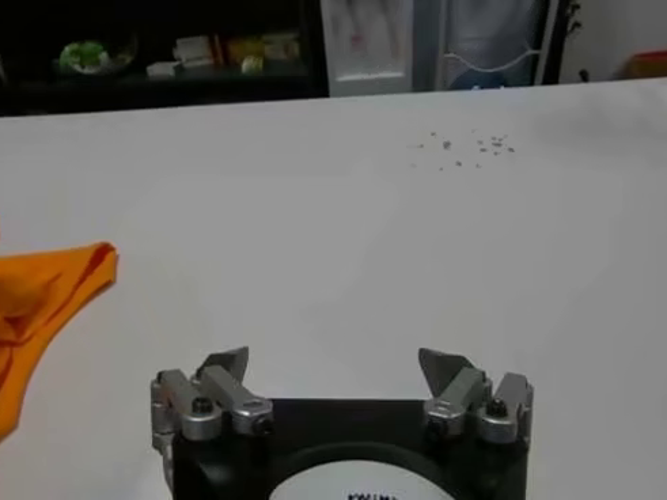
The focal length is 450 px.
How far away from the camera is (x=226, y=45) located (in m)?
1.841

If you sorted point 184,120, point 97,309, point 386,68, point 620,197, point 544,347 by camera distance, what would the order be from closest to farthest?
point 544,347 → point 97,309 → point 620,197 → point 184,120 → point 386,68

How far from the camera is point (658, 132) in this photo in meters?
0.500

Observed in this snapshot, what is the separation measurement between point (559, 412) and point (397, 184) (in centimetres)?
27.0

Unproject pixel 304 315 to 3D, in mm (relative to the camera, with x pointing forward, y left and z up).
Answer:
(351, 23, -52)

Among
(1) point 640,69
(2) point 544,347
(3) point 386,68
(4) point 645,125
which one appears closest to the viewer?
(2) point 544,347

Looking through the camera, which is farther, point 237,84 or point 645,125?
point 237,84

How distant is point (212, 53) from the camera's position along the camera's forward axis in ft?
6.023

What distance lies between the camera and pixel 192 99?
2.033 m

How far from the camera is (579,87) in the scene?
0.600 m

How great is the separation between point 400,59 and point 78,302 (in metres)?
1.431

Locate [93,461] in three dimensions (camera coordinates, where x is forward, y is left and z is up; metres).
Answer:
(0.275, 0.154, -0.135)

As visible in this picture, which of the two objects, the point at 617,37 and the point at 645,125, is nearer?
the point at 645,125

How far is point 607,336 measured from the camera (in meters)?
0.313

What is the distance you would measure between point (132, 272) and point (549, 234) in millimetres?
379

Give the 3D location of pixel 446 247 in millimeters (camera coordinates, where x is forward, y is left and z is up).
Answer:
(394, -98, 2)

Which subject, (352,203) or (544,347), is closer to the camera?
(544,347)

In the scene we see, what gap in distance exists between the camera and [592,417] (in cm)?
27.1

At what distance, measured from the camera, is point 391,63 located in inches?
61.30

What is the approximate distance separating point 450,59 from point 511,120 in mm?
1228

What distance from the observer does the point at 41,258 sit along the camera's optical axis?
433 mm

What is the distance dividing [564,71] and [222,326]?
1.910m

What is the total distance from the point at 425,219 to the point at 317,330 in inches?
6.32
